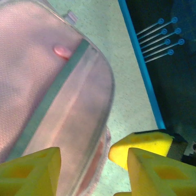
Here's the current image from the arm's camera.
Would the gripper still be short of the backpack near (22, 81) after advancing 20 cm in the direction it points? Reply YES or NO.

NO

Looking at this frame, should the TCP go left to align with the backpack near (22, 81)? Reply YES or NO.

YES

